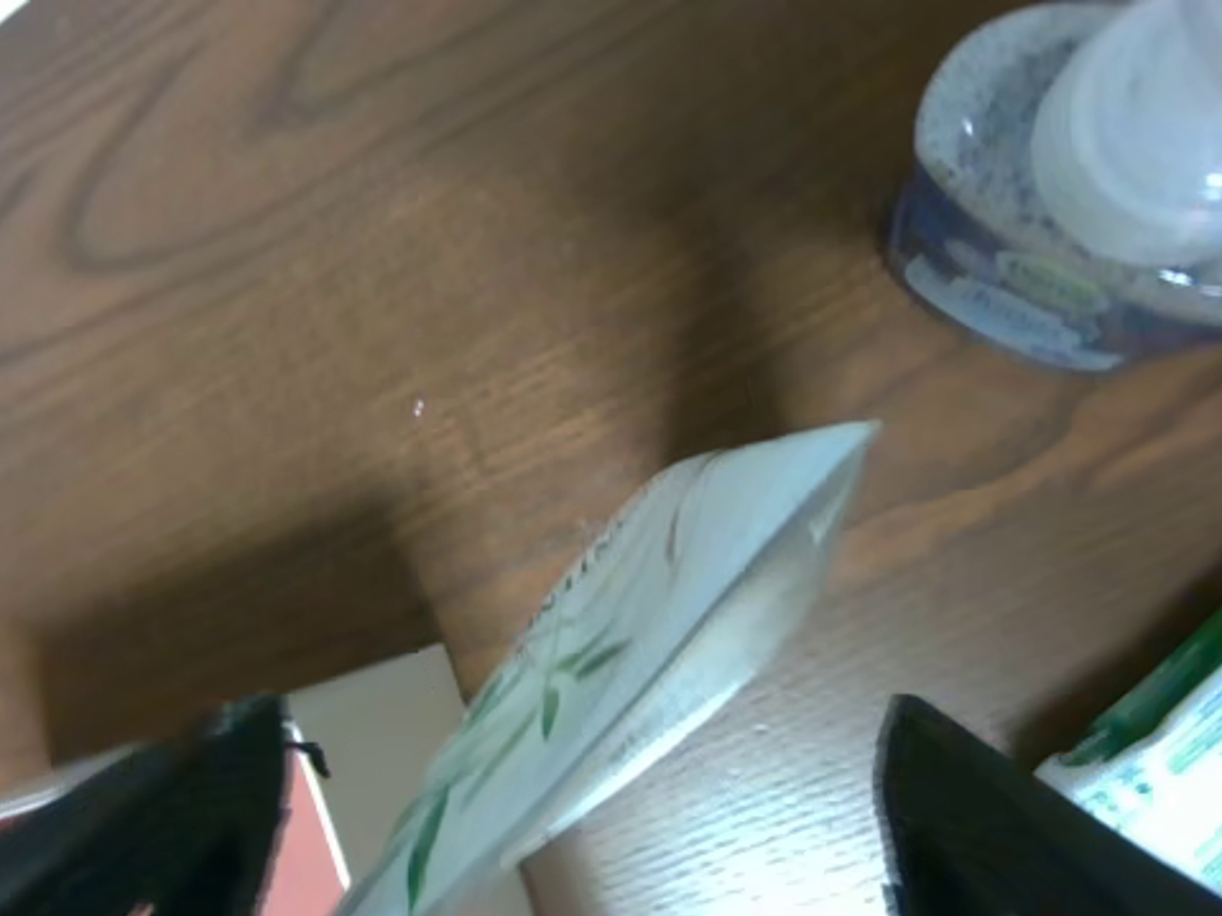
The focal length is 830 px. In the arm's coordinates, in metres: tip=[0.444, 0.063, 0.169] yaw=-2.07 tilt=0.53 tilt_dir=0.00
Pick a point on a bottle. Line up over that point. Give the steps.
Bottle: at (1146, 213)
Going straight down, the gripper lands at: (725, 581)
Gap right in the image ≈ 0.077 m
Gap up in the image ≈ 0.075 m
Image right, in the arm's axes = (cos(yaw), sin(yaw)) = (cos(-2.07), sin(-2.07)) = (-0.479, -0.878)
Image up, in the arm's axes = (-sin(yaw), cos(yaw)) = (0.878, -0.479)
Move = gap right × image right + gap up × image up = 0.077 × (-0.479, -0.878) + 0.075 × (0.878, -0.479) = (0.029, -0.104) m
Target = tip + move = (0.444, 0.063) + (0.029, -0.104) = (0.473, -0.041) m
Length of the move = √(0.029² + (-0.104)²) = 0.108 m
Lined up before the move (within 0.02 m)? 0.108 ≥ 0.02, so no
